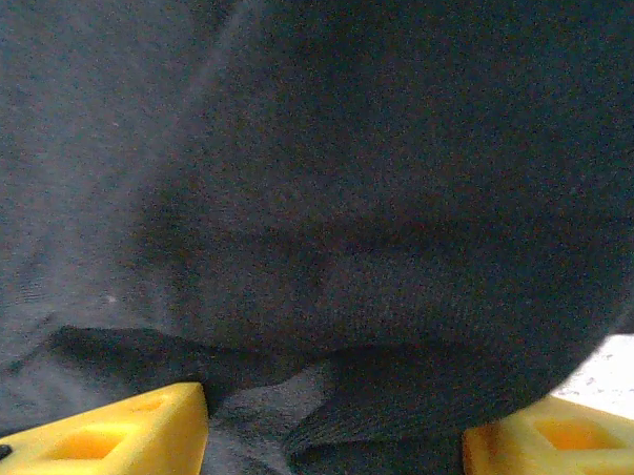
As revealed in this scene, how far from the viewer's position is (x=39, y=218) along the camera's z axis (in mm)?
105

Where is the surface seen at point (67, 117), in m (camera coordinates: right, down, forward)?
(-0.057, -0.028, 0.095)

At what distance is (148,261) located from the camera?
9.1 centimetres

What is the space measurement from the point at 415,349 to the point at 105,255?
72 mm

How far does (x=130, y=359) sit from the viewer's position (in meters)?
0.10

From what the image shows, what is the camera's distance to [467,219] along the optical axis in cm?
6.9

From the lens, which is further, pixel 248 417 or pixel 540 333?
pixel 248 417

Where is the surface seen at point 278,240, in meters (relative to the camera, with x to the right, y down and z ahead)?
(-0.008, 0.001, 0.080)

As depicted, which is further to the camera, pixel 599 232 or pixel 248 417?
pixel 248 417

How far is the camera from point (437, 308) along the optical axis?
0.07 meters

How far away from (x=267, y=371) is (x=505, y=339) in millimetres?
48

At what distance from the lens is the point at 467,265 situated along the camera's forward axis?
0.07 metres

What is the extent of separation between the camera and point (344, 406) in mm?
74

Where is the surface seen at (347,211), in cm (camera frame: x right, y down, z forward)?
(0.5, -0.5, 7.3)

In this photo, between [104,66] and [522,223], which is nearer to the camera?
[522,223]

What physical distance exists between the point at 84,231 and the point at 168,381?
41 millimetres

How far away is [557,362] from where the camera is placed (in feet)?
0.22

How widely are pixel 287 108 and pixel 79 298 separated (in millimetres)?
72

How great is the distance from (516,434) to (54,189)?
112 mm

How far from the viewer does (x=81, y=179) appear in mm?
98

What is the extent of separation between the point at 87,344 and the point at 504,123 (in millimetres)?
110
